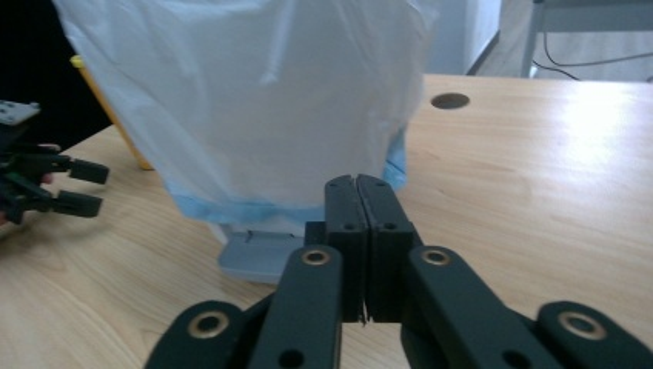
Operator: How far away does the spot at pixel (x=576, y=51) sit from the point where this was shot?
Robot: Approximately 190.3 cm.
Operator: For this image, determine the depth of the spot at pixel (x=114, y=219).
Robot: Approximately 37.9 cm.
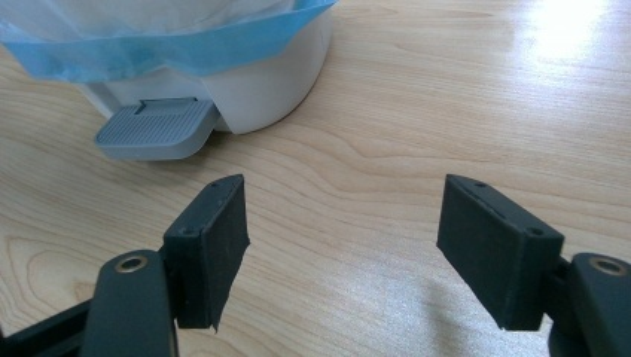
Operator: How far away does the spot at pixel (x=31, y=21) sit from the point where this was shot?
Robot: Approximately 14.5 cm.
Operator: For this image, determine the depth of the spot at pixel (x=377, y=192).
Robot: Approximately 16.1 cm.
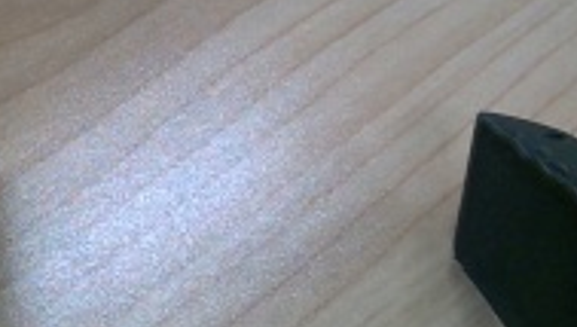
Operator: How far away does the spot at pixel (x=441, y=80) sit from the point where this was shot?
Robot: Approximately 12.8 cm.
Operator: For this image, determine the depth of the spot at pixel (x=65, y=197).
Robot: Approximately 10.4 cm.
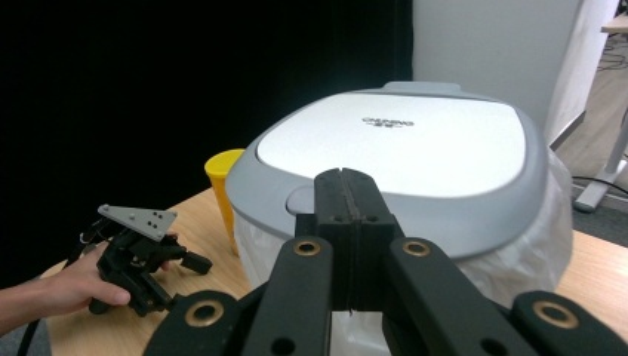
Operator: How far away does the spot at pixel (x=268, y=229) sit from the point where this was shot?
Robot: Approximately 16.1 cm.
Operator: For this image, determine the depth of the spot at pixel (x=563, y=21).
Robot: Approximately 132.6 cm.
